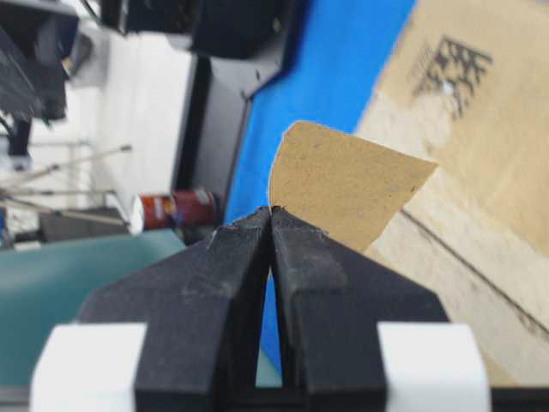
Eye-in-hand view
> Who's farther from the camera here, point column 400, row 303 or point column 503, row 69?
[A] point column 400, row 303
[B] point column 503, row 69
B
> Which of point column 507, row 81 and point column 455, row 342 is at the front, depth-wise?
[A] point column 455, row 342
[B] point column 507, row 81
A
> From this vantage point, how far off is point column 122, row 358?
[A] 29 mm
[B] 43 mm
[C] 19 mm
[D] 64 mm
D
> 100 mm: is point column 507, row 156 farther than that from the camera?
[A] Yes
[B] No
A
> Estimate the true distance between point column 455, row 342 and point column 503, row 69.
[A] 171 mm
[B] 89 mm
A
